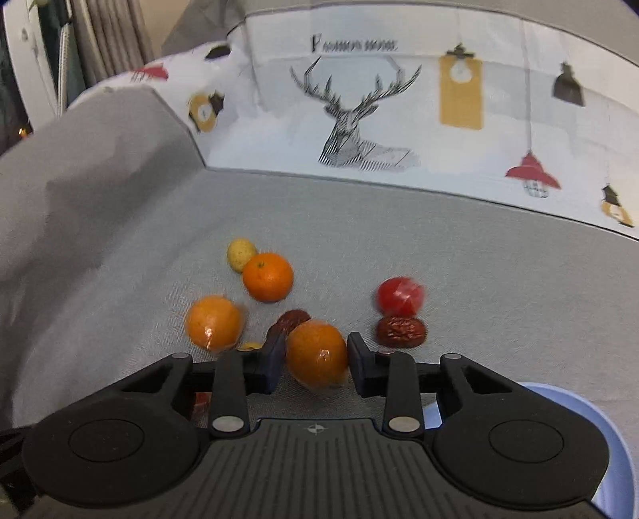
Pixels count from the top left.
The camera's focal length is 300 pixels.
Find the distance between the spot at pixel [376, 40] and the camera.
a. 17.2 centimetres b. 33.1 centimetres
b. 33.1 centimetres

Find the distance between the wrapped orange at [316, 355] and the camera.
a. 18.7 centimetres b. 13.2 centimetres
b. 13.2 centimetres

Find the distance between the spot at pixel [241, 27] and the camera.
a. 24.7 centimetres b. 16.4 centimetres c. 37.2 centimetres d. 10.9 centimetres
c. 37.2 centimetres

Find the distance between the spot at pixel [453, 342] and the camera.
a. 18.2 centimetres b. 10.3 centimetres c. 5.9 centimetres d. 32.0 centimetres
a. 18.2 centimetres

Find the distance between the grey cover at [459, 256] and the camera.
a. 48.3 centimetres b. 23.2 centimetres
b. 23.2 centimetres

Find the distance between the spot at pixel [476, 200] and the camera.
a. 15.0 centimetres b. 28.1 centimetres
b. 28.1 centimetres

